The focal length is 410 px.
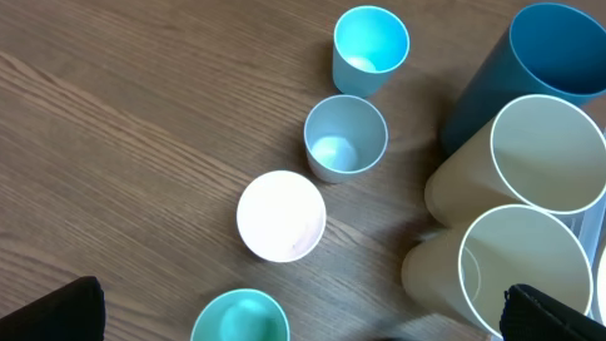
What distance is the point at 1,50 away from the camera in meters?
0.46

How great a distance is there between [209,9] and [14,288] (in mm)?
365

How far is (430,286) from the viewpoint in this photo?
0.33m

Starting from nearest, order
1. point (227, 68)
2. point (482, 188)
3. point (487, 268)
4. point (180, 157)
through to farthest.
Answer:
point (482, 188) → point (487, 268) → point (180, 157) → point (227, 68)

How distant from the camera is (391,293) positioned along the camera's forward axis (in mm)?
417

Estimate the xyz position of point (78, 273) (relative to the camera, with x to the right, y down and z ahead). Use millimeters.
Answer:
(-221, 101, 403)

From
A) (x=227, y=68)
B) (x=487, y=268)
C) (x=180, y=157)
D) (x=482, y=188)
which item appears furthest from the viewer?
(x=227, y=68)

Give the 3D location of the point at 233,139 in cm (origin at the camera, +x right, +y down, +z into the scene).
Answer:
(-7.7, -3.4, 45.0)

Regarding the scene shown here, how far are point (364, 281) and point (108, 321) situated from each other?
0.828 feet

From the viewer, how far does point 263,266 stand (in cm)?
41.6

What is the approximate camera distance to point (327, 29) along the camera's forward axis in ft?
1.62

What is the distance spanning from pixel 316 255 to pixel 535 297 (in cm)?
34.5

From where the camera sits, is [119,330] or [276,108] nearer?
[119,330]

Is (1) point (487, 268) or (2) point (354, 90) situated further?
(2) point (354, 90)

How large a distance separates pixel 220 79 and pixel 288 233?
0.21 meters

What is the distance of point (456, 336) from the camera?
410 millimetres

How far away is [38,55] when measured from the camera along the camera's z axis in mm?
460

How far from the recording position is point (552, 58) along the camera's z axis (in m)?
0.36

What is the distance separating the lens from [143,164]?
435mm

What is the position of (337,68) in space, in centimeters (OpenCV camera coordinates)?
(3.7, -10.9, 43.0)

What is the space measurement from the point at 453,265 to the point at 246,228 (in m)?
0.17

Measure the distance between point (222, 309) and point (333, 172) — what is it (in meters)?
0.16

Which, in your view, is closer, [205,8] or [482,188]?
[482,188]
